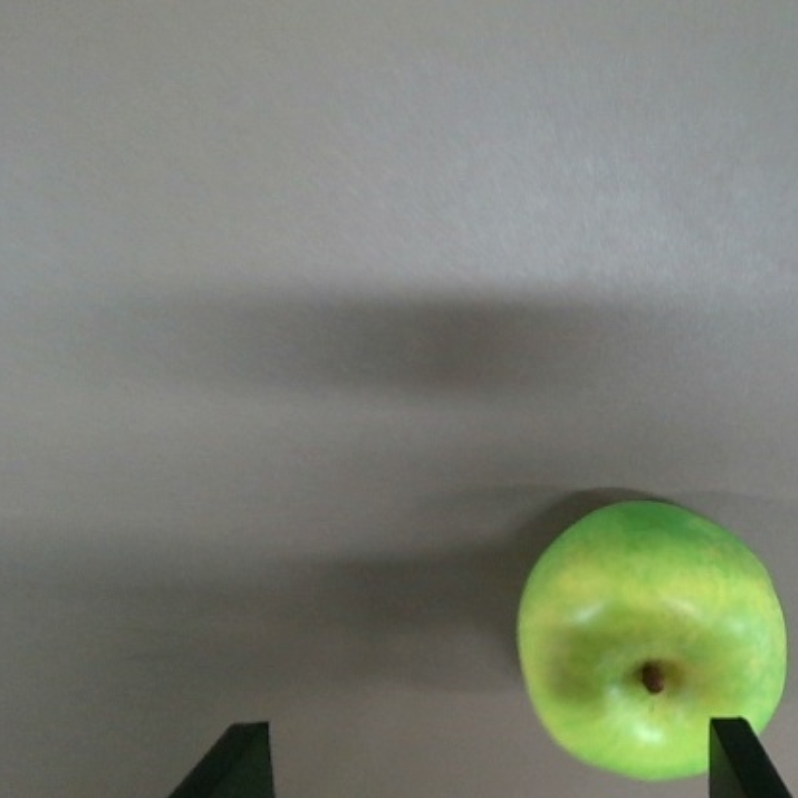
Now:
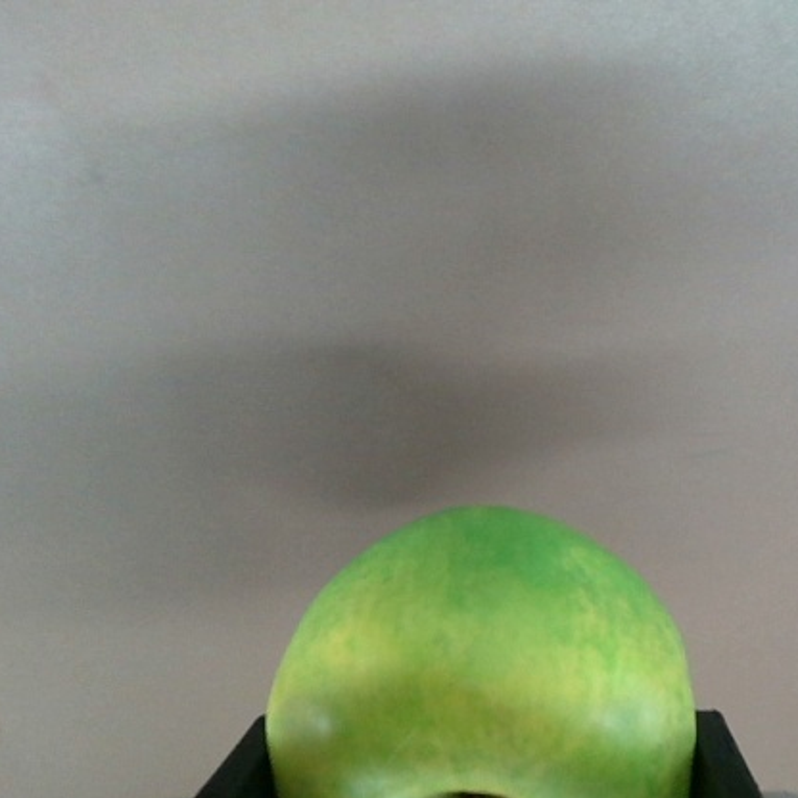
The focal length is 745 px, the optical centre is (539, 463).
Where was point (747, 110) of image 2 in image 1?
[179, 269]
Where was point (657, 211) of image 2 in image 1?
[82, 364]
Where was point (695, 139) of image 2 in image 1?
[123, 290]
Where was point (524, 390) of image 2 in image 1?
out of view
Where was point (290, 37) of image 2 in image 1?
out of view
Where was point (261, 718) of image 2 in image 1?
on the gripper
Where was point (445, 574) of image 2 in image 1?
moved
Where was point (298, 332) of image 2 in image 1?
out of view
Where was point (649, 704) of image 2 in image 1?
moved
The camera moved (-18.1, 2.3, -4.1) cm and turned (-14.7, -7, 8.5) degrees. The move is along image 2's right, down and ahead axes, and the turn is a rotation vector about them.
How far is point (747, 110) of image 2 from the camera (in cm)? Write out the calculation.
In image 1: (179, 269)
Lens distortion: small
With the camera's turn undone = (179, 269) rotated by (14.7, 7, -8.5) degrees = (218, 117)
Disparity in x = 218 - 747 = -529 px
Pixels from centre = 218 - 539 = -321 px
Depth = (focal length · move right - pixels from centre · move ahead) / disparity = (745 · (-18.1) - (-321) · (-4.1)) / (-529) = (-13484.5 - 1316.1) / (-529) = -14800.6 / (-529) = 28.0 cm
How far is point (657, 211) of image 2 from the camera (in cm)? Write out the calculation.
In image 1: (82, 364)
Lens distortion: small
With the camera's turn undone = (82, 364) rotated by (14.7, 7, -8.5) degrees = (155, 236)
Disparity in x = 155 - 657 = -502 px
Pixels from centre = 155 - 539 = -384 px
Depth = (focal length · move right - pixels from centre · move ahead) / disparity = (745 · (-18.1) - (-384) · (-4.1)) / (-502) = (-13484.5 - 1574.4) / (-502) = -15058.9 / (-502) = 30.0 cm
